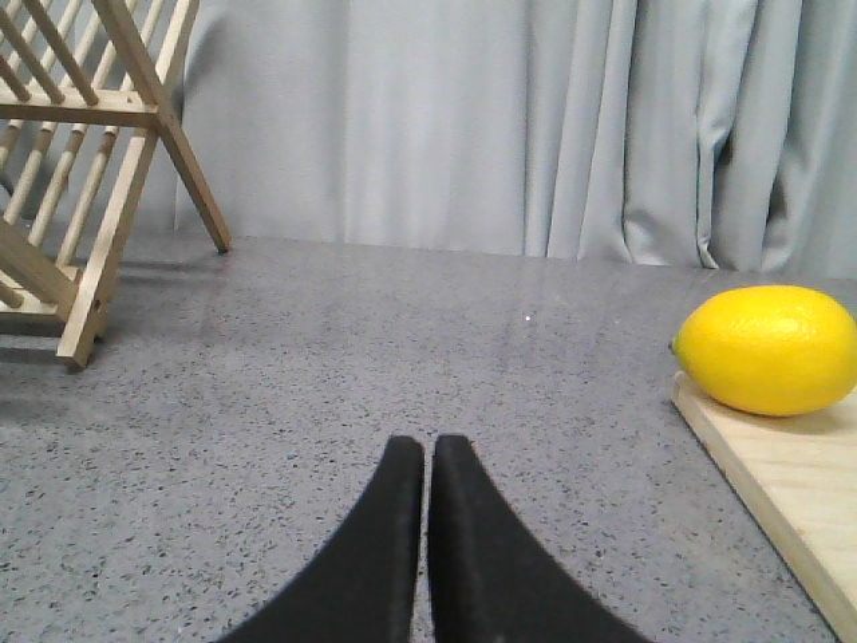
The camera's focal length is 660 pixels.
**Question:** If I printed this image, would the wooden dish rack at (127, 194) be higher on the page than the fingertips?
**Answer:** yes

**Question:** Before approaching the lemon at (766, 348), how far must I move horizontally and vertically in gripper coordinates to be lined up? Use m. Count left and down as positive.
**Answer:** (-0.17, 0.07)

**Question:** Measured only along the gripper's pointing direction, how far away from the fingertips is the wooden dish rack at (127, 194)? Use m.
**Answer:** 0.33

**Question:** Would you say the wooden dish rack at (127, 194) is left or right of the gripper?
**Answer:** left

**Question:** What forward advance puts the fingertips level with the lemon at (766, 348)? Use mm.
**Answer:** 192

